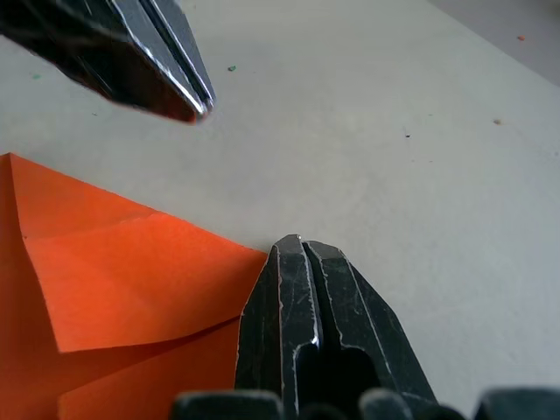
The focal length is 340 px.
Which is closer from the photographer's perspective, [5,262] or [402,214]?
[5,262]

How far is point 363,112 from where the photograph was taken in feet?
0.487

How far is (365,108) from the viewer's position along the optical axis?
5.91 inches

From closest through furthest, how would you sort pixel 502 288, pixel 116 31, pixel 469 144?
pixel 116 31 < pixel 502 288 < pixel 469 144

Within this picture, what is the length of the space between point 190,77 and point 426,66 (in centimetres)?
14.4

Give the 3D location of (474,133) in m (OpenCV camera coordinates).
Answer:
(0.085, -0.033, 0.149)

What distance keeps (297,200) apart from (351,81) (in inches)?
2.96

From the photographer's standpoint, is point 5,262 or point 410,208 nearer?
point 5,262

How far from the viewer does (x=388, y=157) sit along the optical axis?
5.32 inches

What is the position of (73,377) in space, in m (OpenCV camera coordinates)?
(-0.044, 0.036, 0.072)

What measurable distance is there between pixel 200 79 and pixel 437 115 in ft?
0.387

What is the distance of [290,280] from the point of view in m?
0.069

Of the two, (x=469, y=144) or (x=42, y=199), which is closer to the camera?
(x=42, y=199)

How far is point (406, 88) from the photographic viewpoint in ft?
0.529

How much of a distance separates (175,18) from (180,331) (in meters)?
0.072

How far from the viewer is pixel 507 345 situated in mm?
97

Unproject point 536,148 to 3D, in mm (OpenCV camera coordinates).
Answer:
(112, -26, 148)

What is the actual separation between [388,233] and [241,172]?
0.055 m

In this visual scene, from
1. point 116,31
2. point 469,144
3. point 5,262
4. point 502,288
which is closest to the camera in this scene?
point 116,31

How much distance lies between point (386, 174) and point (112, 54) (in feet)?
0.321

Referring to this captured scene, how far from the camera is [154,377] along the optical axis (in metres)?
0.077

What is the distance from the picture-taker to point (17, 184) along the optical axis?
0.104m

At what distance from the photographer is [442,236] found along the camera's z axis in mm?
116
